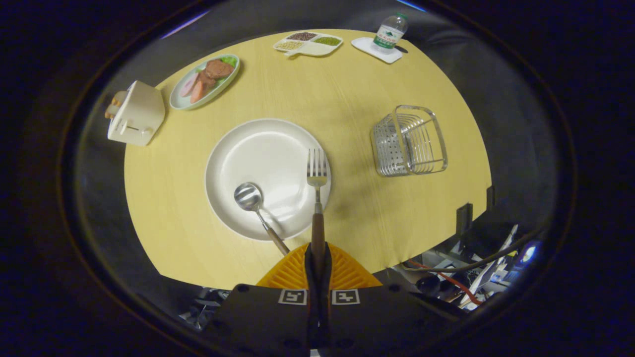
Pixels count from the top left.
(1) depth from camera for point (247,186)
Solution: 10.6 inches
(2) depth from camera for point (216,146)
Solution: 9.5 inches
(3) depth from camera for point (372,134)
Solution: 10.9 inches
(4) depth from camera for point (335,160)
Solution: 11.2 inches
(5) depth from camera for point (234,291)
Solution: 2.2 inches
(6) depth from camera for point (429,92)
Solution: 12.3 inches
